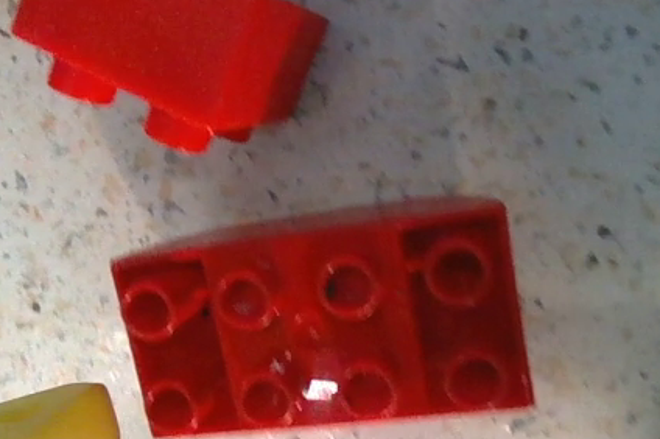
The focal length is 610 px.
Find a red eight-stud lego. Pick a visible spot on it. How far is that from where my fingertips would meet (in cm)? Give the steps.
Where the fingertips would meet: pixel (402, 414), depth: about 9.3 cm
Red eight-stud lego: pixel (322, 315), depth: about 9.1 cm
Ahead = object depth - fingertip depth = 9.1 - 9.3 = -0.2 cm
Right of the fingertips: about -1.2 cm
Down from the fingertips: about -1.6 cm
Total distance = sqrt(ahead^2 + right^2 + down^2) = sqrt((-0.2)^2 + (-1.2)^2 + (-1.6)^2) = 2.0 cm
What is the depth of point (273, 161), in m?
0.11
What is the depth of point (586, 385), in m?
0.11
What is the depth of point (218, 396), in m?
0.10
